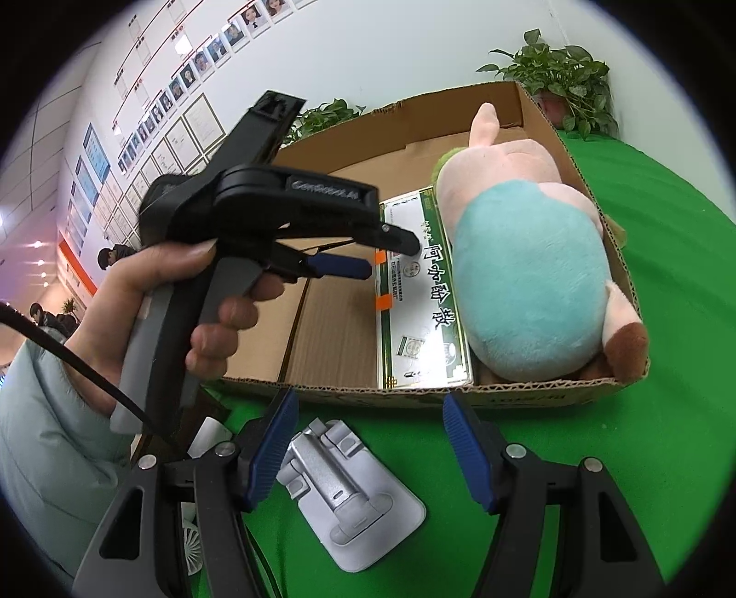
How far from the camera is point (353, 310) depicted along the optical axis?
221mm

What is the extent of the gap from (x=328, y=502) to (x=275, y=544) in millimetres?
67

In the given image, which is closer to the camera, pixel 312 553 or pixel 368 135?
pixel 312 553

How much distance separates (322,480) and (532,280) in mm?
156

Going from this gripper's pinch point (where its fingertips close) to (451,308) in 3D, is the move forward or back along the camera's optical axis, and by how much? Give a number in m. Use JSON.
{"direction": "forward", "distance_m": 0.038}

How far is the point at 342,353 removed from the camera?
20.7cm

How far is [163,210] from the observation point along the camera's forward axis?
0.092 m

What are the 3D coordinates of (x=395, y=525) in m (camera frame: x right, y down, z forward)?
(0.013, 0.113, 0.122)

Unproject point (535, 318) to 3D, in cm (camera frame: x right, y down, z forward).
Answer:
(6.5, 0.1, 9.9)

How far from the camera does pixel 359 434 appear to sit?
0.613 feet

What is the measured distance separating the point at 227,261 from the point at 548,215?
0.488 feet

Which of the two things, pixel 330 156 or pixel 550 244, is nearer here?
pixel 550 244

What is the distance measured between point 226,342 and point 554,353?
150mm

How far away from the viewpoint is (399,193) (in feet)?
0.864

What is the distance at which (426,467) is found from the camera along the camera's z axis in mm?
156

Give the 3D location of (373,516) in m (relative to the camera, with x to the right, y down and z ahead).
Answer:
(0.001, 0.109, 0.126)

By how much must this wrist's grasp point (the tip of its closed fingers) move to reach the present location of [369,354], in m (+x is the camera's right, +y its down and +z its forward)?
(-0.003, -0.010, 0.066)

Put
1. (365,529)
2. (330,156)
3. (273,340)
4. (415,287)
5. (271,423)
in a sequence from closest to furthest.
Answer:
(271,423)
(365,529)
(415,287)
(273,340)
(330,156)

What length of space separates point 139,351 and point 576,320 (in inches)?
7.83

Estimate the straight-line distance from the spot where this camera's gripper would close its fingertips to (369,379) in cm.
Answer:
5.7

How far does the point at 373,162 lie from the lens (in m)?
0.325

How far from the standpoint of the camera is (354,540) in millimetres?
121

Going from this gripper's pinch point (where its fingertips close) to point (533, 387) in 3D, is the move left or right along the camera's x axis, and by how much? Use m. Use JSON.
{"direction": "right", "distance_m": 0.068}

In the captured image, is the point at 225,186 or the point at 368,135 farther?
the point at 368,135

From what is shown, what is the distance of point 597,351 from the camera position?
0.095 meters

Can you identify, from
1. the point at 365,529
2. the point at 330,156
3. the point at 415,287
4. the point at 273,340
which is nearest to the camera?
the point at 365,529

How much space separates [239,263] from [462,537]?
18.9 centimetres
